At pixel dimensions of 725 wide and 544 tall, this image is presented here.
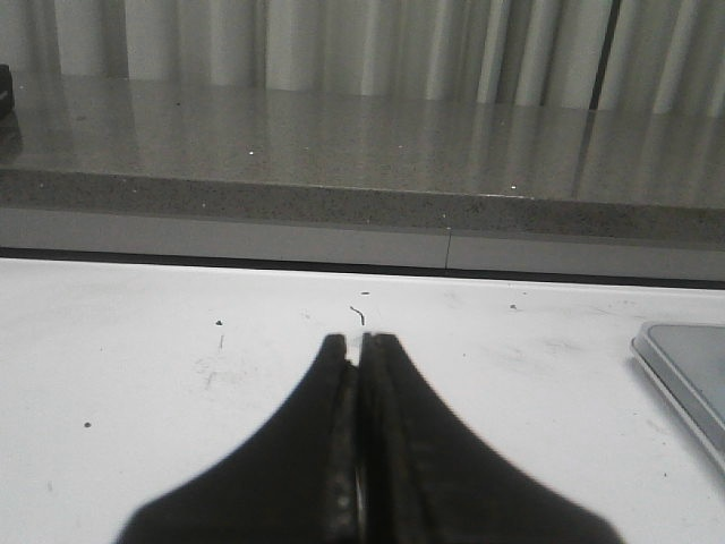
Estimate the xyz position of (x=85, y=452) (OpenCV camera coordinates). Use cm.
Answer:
(-16.9, 12.5, 34.1)

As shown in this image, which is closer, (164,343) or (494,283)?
(164,343)

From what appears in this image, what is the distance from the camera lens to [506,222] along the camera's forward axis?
57.5 cm

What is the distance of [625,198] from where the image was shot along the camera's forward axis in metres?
0.583

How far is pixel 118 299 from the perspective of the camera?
511 mm

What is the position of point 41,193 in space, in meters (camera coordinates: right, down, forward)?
(-0.318, -0.053, 0.553)

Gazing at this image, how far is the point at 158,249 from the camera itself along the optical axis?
0.583 metres

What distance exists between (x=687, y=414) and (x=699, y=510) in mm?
69

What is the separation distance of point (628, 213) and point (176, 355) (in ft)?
1.487

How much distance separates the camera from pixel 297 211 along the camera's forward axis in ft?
1.855

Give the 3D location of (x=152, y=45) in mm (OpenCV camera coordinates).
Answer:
(-389, -370, 1031)

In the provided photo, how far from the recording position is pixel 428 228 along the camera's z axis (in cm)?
57.6

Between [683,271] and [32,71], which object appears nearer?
[683,271]

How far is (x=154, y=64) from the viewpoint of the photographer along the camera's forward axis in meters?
1.045

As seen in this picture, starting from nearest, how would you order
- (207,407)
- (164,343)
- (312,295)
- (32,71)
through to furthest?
(207,407) < (164,343) < (312,295) < (32,71)

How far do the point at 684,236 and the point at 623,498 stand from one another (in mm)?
345

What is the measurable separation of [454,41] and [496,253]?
53.9cm

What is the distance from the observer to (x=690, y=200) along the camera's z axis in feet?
1.946

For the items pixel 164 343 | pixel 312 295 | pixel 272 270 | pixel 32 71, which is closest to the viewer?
pixel 164 343

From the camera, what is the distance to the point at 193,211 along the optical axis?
564 millimetres

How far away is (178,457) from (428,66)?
0.827 metres

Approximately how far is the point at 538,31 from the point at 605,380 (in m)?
0.734

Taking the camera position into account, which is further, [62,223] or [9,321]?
[62,223]
